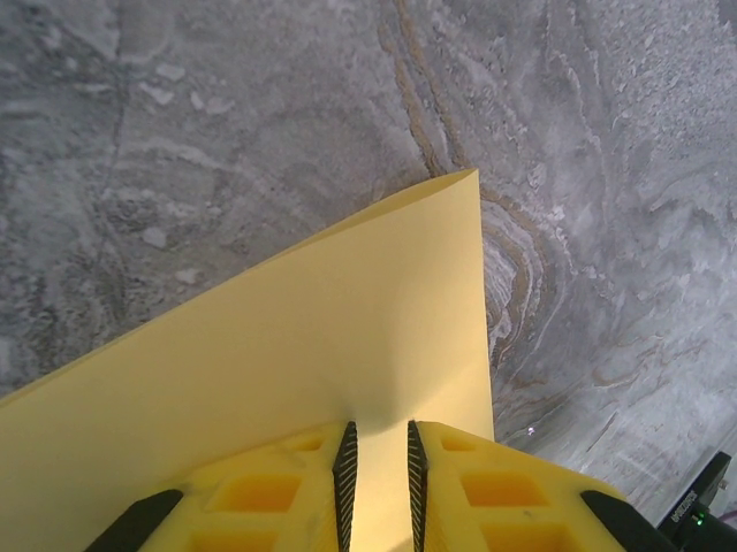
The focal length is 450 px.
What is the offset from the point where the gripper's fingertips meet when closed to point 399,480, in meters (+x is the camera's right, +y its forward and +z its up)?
(0.005, 0.014, -0.013)

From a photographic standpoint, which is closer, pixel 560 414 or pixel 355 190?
pixel 355 190

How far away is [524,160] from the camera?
0.320 feet

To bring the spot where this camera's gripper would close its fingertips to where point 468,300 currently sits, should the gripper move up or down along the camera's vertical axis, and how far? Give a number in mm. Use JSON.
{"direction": "up", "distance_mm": 30}

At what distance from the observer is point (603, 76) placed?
0.344ft

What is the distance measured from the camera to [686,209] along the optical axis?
0.549ft

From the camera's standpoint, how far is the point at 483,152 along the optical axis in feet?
0.291

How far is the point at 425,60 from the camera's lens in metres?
0.073

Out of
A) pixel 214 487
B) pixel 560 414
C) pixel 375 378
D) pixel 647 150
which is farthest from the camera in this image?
pixel 560 414

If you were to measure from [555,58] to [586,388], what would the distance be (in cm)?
12.2

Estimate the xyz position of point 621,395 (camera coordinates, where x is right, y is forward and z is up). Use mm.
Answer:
(107, 195, -52)

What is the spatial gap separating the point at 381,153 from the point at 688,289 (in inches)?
7.52

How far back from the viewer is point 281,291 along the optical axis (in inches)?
2.73

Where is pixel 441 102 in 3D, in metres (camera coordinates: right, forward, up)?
(0.012, 0.078, 0.030)

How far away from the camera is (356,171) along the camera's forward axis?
0.237 feet

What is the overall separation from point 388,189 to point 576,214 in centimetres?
6.6

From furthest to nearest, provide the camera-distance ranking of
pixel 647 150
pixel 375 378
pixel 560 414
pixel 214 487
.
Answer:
pixel 560 414 → pixel 647 150 → pixel 375 378 → pixel 214 487

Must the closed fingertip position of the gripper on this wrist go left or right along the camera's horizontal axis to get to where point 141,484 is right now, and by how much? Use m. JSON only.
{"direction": "left", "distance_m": 0.035}

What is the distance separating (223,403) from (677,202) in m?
0.166

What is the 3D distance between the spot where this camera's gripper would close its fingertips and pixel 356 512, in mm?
20

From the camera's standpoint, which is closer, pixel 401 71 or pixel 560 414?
pixel 401 71

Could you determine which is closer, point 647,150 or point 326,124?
point 326,124

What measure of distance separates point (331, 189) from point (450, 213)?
2.6cm

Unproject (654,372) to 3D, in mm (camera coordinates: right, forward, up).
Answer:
(134, 214, -46)

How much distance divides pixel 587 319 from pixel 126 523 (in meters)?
0.137

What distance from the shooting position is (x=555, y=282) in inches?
4.90

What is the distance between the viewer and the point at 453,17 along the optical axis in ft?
0.240
